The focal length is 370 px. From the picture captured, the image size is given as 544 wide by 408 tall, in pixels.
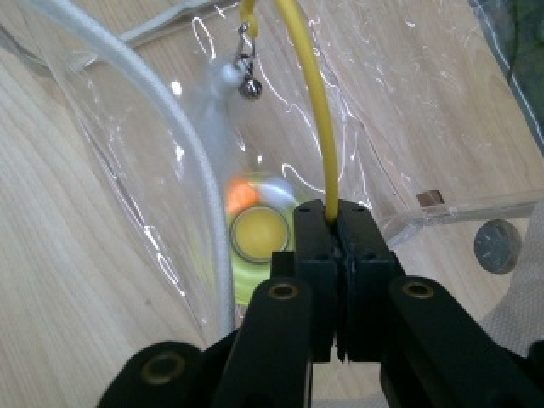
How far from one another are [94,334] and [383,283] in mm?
254

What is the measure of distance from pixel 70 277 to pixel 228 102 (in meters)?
0.173

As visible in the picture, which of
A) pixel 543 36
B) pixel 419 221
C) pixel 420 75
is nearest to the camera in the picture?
pixel 419 221

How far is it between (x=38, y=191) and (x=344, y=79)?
249 mm

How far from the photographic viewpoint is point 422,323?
0.201ft

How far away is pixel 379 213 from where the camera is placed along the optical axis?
0.302m

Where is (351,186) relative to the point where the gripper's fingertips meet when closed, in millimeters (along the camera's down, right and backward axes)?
(-21, 48, -190)

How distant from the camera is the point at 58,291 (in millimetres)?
270

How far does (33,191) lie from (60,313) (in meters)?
0.089

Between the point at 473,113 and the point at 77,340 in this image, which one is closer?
the point at 77,340

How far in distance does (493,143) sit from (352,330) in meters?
0.313

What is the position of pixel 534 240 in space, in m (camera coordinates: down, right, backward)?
(0.015, 0.109, -0.145)

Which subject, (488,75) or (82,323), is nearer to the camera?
(82,323)

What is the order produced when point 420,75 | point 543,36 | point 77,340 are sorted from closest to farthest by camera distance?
1. point 77,340
2. point 420,75
3. point 543,36

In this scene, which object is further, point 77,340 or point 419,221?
point 419,221

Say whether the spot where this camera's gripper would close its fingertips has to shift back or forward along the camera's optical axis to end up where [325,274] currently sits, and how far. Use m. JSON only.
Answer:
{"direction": "back", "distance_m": 0.031}

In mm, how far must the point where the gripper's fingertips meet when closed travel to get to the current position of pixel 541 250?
97

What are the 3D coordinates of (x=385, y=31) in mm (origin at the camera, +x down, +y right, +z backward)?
(-151, 99, -316)

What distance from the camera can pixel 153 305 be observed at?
10.86 inches

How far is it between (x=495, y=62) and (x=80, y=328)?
16.20 inches

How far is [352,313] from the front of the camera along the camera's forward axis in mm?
80

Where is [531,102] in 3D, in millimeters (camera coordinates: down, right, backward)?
(-315, 805, -1084)

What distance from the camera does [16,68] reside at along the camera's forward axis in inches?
11.02

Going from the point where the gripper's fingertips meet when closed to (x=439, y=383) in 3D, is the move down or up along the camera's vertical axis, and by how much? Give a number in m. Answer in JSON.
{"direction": "down", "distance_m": 0.019}

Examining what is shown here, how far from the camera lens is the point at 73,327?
269 millimetres

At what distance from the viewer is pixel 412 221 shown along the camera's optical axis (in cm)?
29.9

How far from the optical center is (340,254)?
88mm
